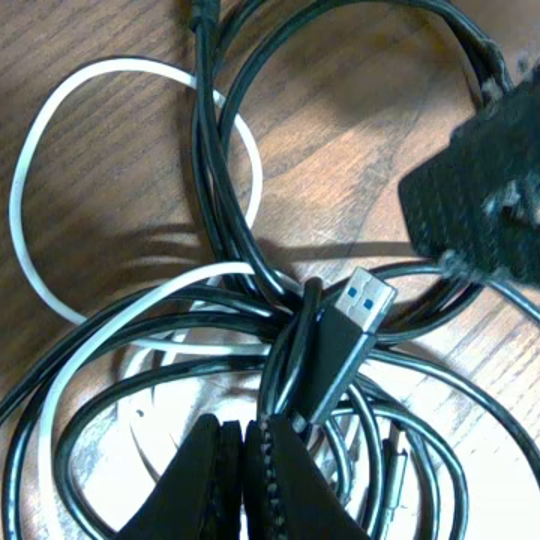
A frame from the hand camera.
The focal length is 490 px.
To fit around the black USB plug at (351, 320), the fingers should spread 1.3 cm.
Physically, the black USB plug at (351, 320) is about 4.3 cm in length.
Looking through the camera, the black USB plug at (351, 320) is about 12.5 cm away.
